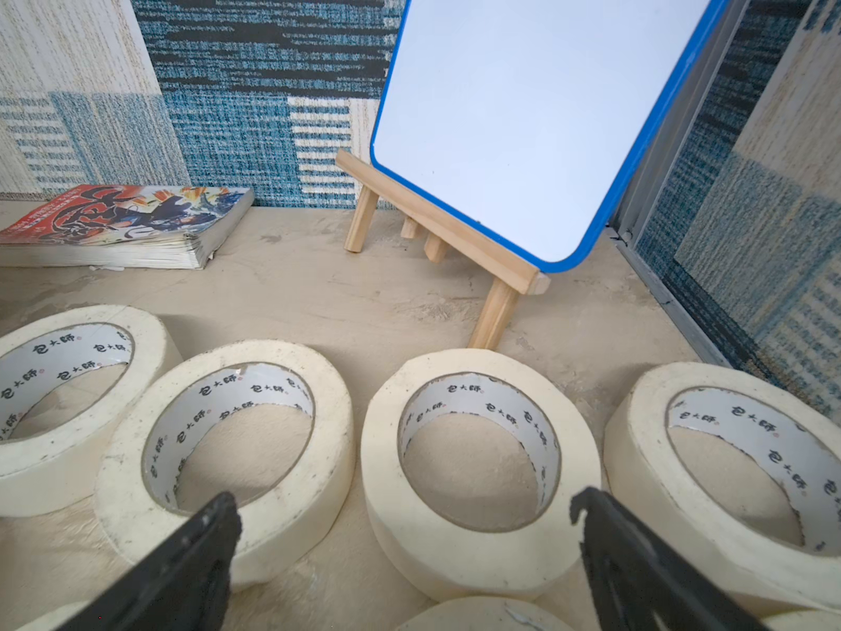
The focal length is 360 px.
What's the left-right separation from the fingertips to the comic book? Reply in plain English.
Roughly 30.1 centimetres to the left for the comic book.
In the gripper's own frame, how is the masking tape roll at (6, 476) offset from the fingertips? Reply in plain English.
The TCP reaches the masking tape roll at (6, 476) after a tool-frame translation of 18.5 centimetres to the left, 4.6 centimetres down and 4.8 centimetres forward.
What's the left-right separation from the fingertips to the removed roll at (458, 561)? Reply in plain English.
Roughly 1.7 centimetres to the right for the removed roll at (458, 561).
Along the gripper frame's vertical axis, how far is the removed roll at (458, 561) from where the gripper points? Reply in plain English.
Shift 5.7 centimetres down to line up.
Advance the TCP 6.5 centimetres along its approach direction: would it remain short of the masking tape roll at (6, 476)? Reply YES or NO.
NO
